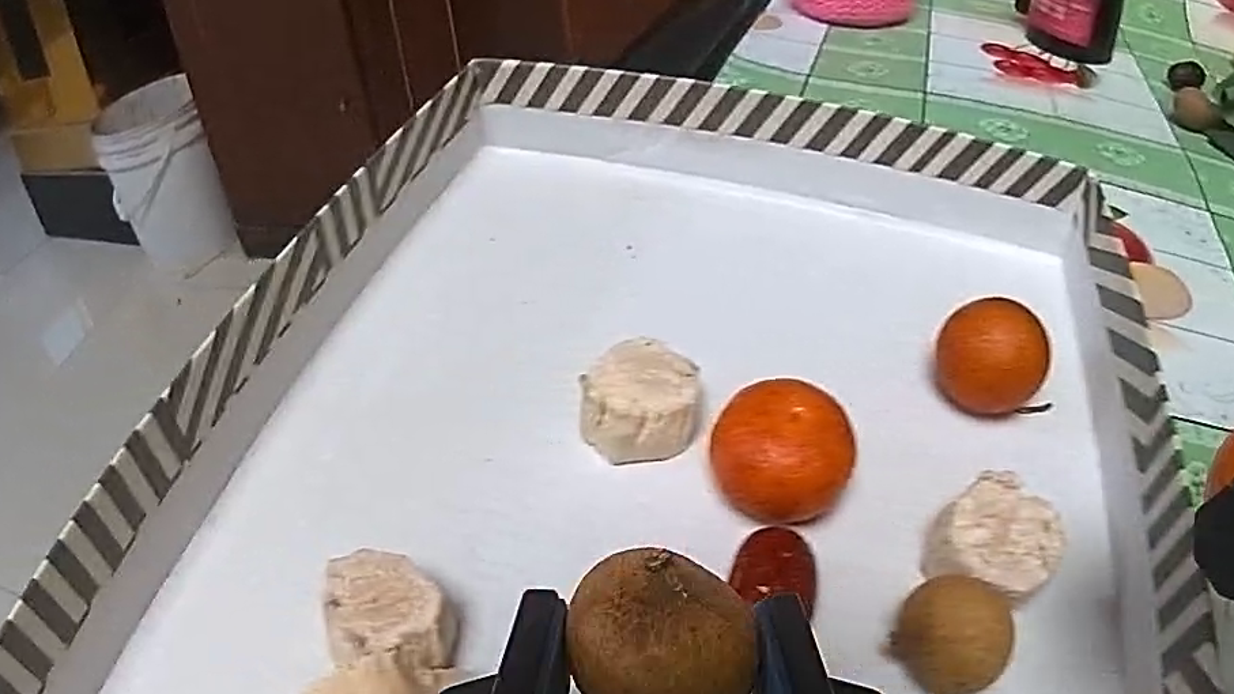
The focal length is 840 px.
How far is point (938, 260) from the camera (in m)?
0.264
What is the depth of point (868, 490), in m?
0.198
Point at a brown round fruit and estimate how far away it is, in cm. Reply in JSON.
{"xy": [663, 647], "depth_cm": 10.3}
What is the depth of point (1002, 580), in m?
0.161
